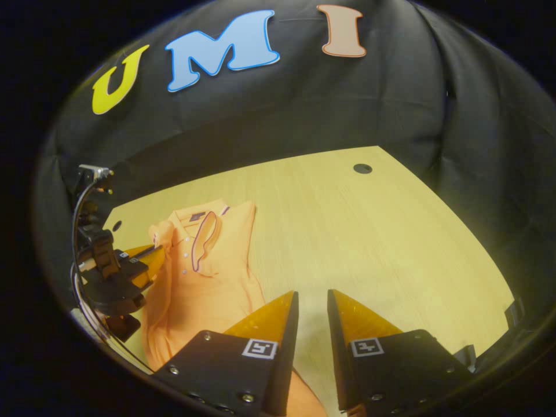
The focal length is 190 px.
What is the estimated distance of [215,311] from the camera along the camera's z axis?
0.844 ft

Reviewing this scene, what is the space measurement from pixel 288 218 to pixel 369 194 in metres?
0.21

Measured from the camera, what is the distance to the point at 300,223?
378 mm

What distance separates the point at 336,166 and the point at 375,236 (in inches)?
11.75

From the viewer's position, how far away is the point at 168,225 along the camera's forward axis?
1.268 feet

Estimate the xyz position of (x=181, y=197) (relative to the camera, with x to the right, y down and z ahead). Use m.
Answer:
(-0.318, -0.040, 0.549)

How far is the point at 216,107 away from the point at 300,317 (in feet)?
1.99

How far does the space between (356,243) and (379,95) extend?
55.8cm

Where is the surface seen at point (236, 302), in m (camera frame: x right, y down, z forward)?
(-0.076, 0.173, 0.266)

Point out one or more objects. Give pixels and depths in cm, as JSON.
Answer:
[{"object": "shirt", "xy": [201, 284], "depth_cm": 30.2}, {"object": "table", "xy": [375, 231], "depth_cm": 31.8}]

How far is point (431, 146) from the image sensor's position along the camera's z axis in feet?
1.61

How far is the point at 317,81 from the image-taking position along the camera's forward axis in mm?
425

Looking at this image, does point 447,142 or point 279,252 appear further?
point 447,142

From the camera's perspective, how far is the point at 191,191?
0.56 metres

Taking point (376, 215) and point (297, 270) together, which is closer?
point (297, 270)

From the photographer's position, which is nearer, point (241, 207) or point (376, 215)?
point (376, 215)

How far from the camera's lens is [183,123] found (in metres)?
0.47

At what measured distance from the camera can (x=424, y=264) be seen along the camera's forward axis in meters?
0.24
